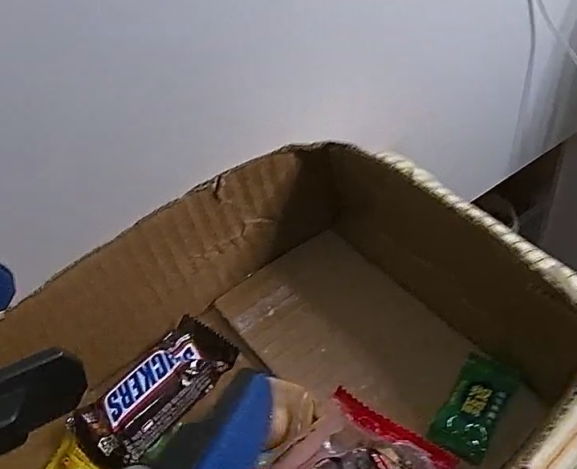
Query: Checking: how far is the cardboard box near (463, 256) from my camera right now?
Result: Looks like 0.194 meters.
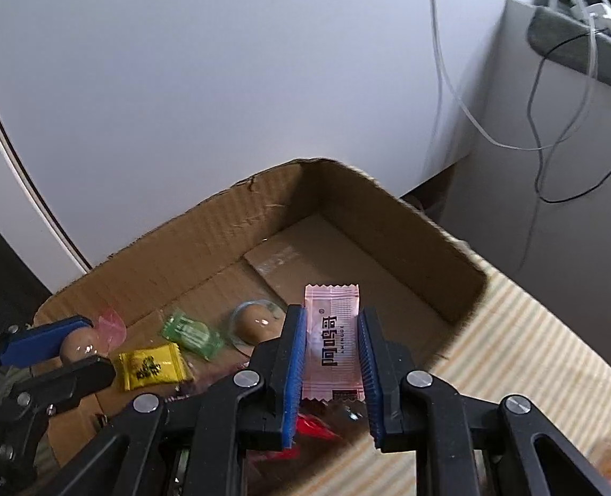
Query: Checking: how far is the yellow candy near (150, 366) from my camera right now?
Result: Looks like 0.190 meters.
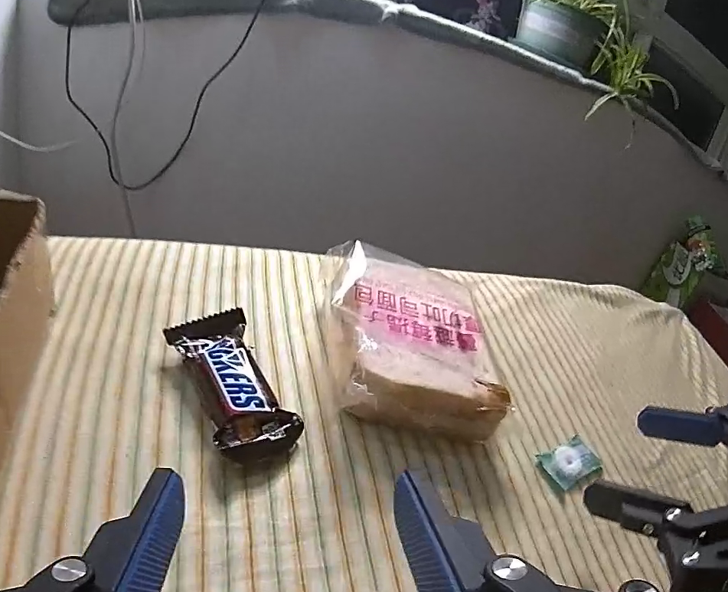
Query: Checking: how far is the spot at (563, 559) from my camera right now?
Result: Looks like 0.187 meters.
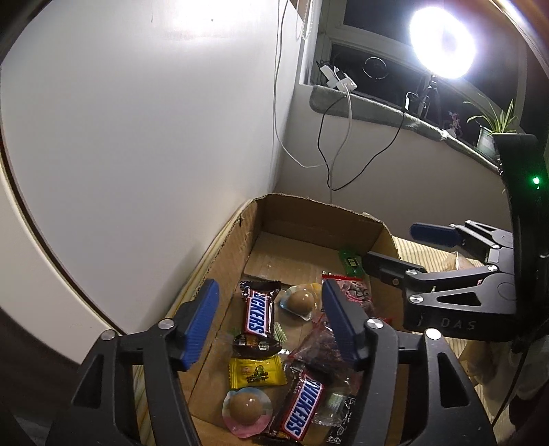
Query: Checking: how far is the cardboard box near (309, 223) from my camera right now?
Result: Looks like 0.269 meters.
